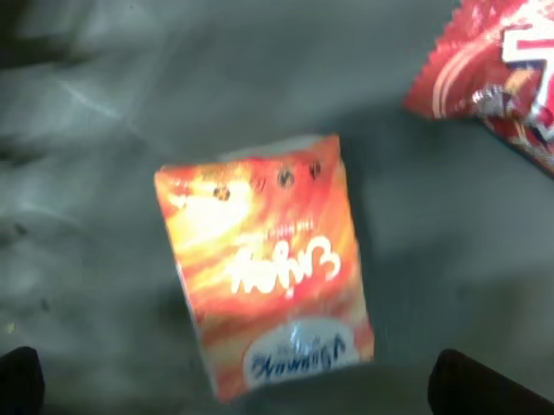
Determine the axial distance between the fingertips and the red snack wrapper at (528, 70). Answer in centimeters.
About 5.0 cm

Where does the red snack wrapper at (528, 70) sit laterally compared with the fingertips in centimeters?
8.3 cm to the right

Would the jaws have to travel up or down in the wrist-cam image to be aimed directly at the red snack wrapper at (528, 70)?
Up

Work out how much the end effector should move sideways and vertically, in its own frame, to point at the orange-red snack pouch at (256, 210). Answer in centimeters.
0.7 cm to the right / 2.9 cm up

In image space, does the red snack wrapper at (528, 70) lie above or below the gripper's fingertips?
Above

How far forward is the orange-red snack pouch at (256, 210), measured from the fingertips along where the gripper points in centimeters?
About 2.8 cm

